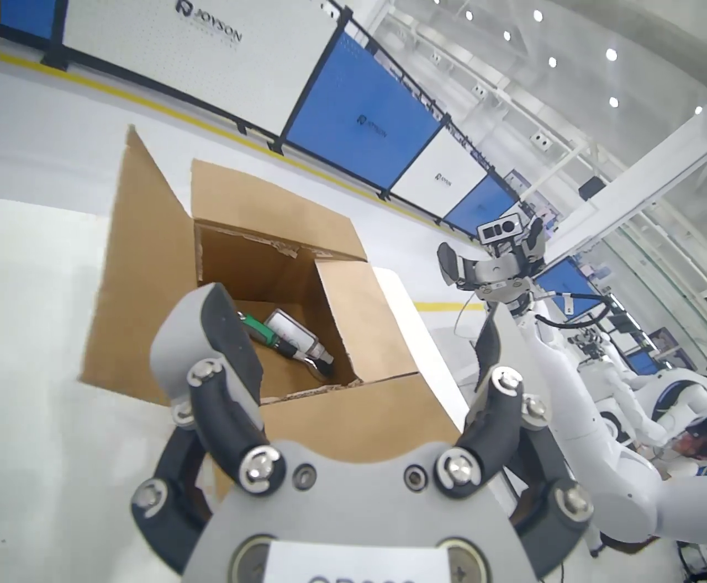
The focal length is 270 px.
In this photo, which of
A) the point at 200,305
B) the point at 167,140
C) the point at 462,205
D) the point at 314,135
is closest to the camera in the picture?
the point at 200,305

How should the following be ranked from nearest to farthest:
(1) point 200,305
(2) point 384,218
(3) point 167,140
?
1. (1) point 200,305
2. (3) point 167,140
3. (2) point 384,218

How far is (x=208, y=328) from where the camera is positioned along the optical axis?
3.38 inches

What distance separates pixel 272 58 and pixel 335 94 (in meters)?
0.579

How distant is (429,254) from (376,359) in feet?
10.595

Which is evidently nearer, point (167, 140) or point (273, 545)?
point (273, 545)

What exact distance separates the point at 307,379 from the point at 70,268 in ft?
1.256

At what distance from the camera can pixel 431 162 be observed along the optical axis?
335.5 centimetres

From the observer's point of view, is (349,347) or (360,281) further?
(360,281)

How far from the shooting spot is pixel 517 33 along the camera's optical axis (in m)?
4.482

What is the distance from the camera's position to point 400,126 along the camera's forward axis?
2.731 metres

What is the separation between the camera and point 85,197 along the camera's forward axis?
107.5cm

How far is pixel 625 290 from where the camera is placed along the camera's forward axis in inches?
213.17

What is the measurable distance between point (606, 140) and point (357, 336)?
685.5 cm

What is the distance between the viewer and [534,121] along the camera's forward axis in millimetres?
5082

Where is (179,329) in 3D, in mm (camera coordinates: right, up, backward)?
(-56, -12, -81)

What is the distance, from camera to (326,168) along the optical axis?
9.705 ft

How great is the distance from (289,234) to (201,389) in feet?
1.213

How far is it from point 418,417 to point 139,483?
1.072ft

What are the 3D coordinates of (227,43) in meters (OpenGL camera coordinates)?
(-0.894, 1.693, -1.679)

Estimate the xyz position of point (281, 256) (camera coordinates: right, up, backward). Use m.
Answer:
(-0.125, 0.057, -0.430)

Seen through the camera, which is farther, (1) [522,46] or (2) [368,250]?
(1) [522,46]

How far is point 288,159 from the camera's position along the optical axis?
2507 millimetres
